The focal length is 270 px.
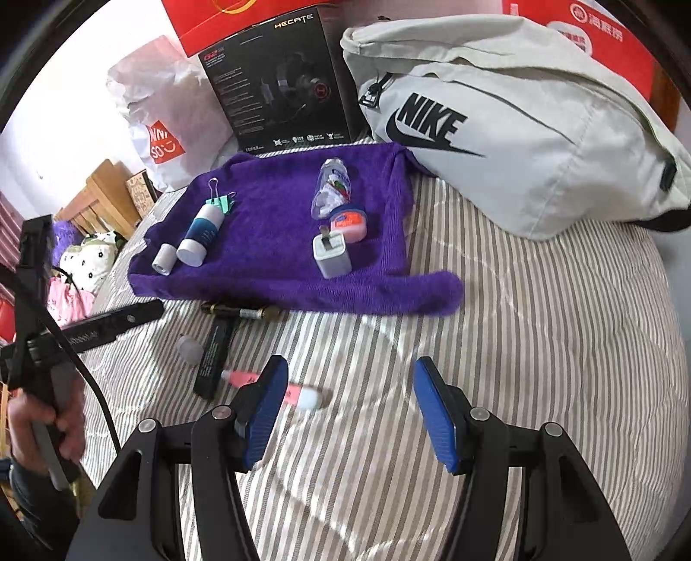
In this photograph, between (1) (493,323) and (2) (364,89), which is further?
(2) (364,89)

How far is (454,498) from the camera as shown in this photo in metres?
0.125

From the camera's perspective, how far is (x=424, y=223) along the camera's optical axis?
0.829 ft

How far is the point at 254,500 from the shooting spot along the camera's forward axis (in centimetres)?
14.3

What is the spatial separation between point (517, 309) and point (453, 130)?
6.67 inches

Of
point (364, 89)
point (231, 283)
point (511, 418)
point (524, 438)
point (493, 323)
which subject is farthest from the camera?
point (364, 89)

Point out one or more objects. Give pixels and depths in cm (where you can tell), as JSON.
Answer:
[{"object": "pink pen", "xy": [293, 395], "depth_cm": 17.6}, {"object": "blue-and-white bottle", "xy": [201, 235], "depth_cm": 26.8}, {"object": "striped bed", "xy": [540, 345], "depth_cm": 16.6}, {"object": "small white jar", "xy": [164, 259], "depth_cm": 27.5}, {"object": "clear bottle", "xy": [331, 190]}, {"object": "small grey cap", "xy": [189, 348], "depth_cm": 20.7}]

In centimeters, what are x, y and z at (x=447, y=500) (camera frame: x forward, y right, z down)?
(12.6, 6.2, 13.5)

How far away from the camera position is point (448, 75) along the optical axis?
185mm

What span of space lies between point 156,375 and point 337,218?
252 millimetres

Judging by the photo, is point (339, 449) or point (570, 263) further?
point (570, 263)

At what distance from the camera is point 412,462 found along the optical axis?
146 millimetres

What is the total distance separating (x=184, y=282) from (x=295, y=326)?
0.126 m

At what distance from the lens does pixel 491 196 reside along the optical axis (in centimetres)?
21.1

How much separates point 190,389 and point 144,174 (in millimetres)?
802

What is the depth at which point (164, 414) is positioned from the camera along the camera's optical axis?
0.191 m

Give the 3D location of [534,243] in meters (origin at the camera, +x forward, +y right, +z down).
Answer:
(0.217, 0.182, -0.051)

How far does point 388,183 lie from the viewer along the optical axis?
0.264 m
